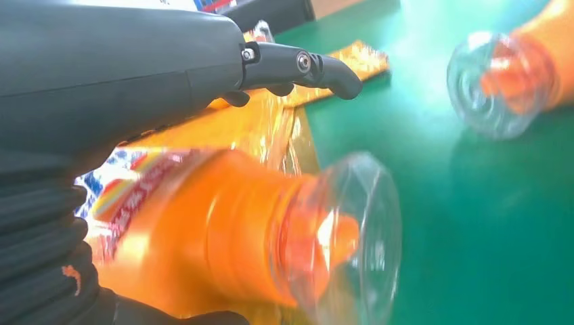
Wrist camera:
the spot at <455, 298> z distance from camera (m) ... 0.123
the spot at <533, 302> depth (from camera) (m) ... 0.112
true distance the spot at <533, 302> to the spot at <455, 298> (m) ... 0.027
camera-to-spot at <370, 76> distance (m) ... 0.313
